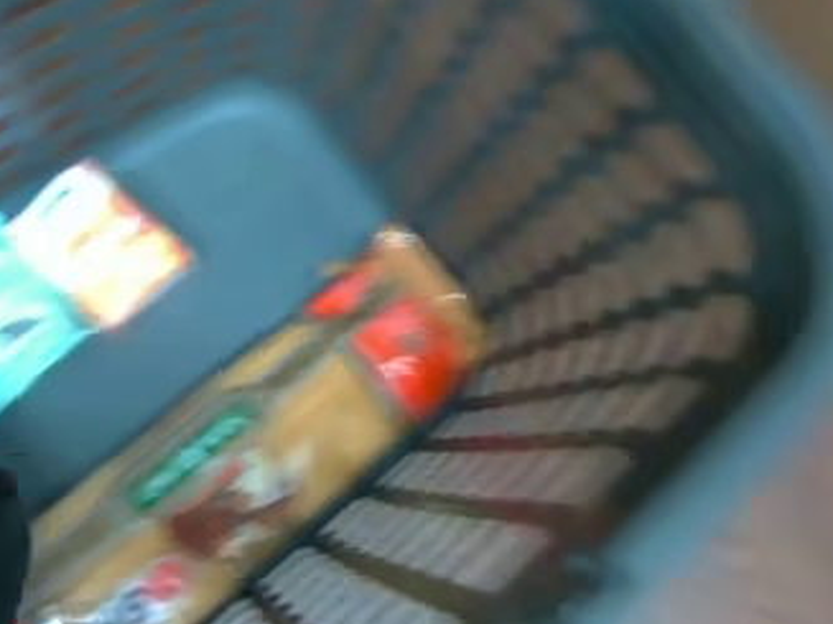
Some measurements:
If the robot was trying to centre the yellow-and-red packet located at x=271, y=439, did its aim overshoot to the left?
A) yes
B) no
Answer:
B
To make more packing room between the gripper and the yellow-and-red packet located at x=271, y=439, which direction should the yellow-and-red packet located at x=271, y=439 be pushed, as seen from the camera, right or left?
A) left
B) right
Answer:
A
